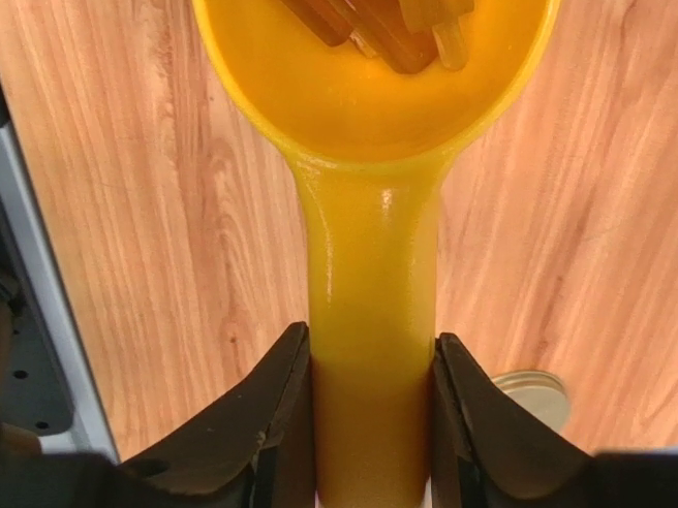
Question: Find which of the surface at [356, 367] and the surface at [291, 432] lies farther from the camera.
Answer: The surface at [356, 367] lies farther out.

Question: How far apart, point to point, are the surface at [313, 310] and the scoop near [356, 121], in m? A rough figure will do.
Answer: Approximately 0.03 meters.

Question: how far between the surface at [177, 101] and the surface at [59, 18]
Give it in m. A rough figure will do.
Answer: Roughly 0.05 meters in a straight line.

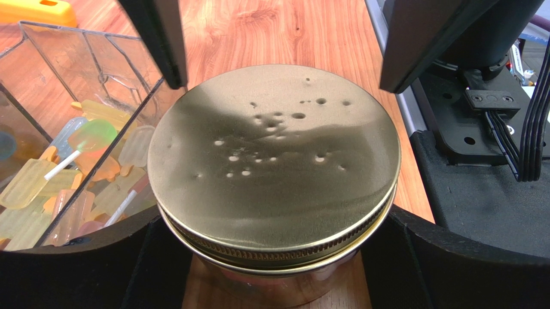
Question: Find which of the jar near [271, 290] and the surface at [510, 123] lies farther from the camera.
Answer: The surface at [510, 123] lies farther out.

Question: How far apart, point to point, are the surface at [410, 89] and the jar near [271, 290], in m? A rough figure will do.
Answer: Approximately 0.18 meters.

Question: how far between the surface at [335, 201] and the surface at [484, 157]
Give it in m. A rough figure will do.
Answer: Roughly 0.14 meters in a straight line.

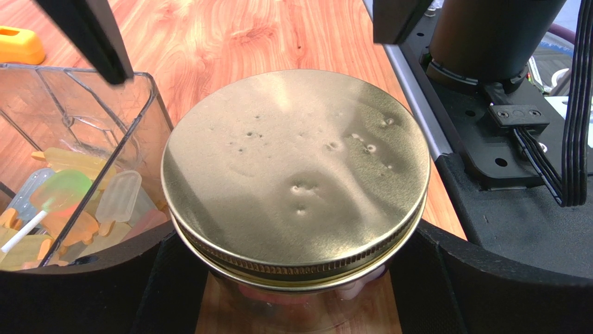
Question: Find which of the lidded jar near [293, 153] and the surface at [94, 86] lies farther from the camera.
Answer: The surface at [94, 86] lies farther out.

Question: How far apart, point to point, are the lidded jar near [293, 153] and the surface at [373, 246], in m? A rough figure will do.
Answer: Approximately 0.03 meters.

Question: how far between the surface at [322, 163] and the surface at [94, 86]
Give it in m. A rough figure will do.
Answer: Roughly 0.10 meters in a straight line.

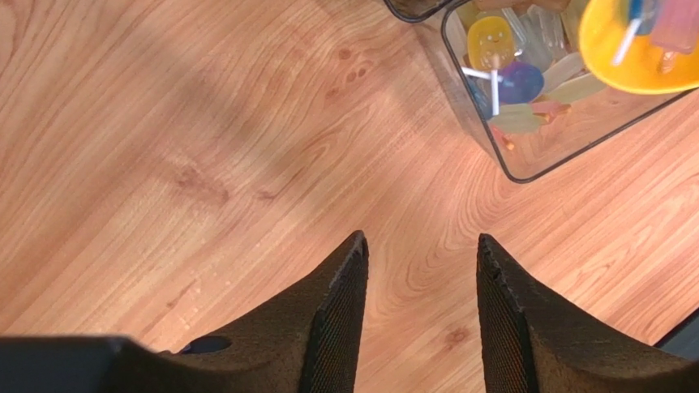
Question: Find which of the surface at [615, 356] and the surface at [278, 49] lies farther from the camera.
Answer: The surface at [278, 49] lies farther out.

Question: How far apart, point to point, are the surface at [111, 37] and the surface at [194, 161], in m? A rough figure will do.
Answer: Approximately 0.06 meters.

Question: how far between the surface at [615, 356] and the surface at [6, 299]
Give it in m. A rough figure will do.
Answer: Roughly 0.29 meters in a straight line.

